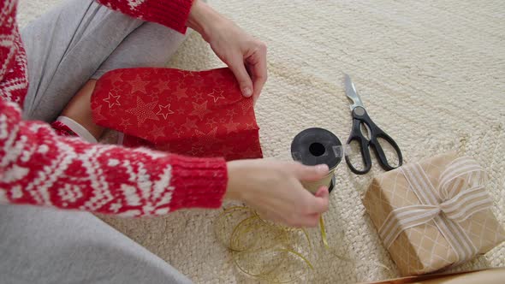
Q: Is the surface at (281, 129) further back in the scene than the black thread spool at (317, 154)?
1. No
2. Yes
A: 2
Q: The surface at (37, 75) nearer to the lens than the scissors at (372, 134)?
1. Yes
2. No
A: 1
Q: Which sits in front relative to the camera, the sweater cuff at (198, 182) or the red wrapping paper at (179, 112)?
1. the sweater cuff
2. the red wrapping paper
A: 1
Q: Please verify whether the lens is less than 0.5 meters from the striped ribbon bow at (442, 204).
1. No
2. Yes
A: 1
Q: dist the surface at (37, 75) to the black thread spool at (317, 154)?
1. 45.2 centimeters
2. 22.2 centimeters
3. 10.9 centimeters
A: 1
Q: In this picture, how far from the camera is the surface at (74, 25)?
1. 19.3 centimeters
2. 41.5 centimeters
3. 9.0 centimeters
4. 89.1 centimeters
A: 4
